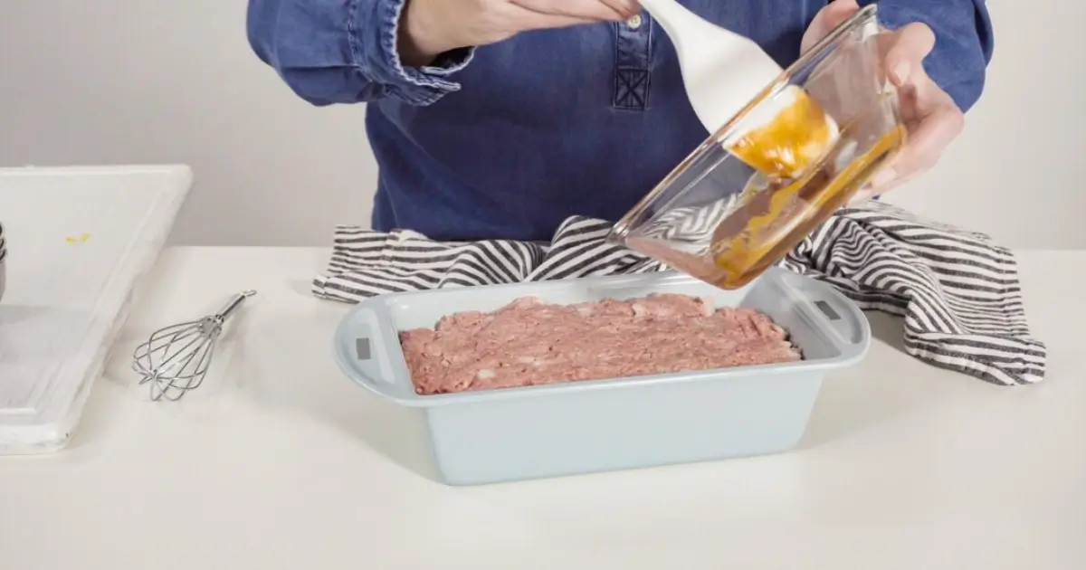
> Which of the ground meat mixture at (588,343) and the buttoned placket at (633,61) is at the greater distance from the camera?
buttoned placket
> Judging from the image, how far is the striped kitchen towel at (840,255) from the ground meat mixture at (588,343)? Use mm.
229
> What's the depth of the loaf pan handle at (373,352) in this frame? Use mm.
970
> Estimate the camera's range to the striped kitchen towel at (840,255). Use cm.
112.6
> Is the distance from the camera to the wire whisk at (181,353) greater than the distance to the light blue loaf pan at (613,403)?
yep
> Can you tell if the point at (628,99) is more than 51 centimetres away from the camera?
yep
